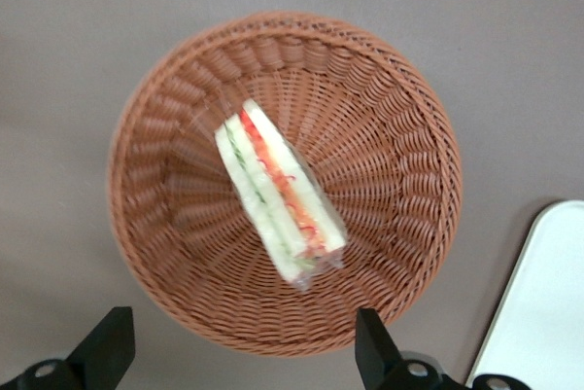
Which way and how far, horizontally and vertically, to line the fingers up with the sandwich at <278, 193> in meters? right by 0.015, up by 0.034
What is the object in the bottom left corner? A black gripper finger
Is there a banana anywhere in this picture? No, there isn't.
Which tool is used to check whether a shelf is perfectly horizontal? A spirit level
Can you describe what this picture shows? A wrapped sandwich sits in a round brown wicker basket on a grey surface, with two black gripper fingers at the bottom and part of a white object with a rounded corner at the lower right.
